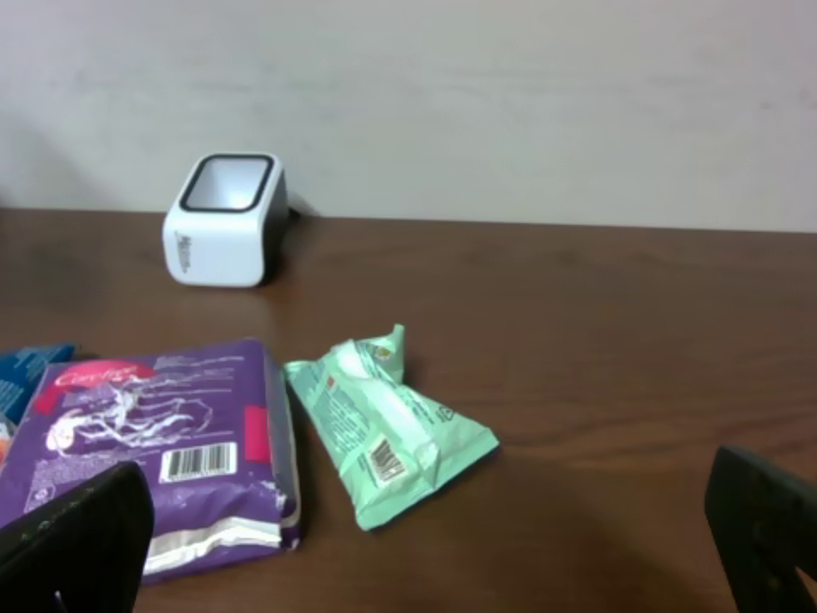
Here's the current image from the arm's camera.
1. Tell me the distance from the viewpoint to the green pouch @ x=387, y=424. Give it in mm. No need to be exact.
292
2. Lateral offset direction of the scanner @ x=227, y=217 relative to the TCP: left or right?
left
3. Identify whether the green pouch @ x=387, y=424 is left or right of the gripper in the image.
left
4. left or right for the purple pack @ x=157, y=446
left
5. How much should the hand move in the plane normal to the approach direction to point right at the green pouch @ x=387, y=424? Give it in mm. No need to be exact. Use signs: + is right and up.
(-17, -108)
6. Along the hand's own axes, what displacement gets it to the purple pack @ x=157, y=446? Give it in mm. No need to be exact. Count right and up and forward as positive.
(-118, -91, 127)
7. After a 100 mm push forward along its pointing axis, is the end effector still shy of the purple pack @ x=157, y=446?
Yes
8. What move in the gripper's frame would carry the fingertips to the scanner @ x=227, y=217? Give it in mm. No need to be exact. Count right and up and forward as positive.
(-162, -55, 379)
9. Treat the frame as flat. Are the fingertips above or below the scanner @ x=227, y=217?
Below
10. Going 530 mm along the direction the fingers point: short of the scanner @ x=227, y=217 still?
No
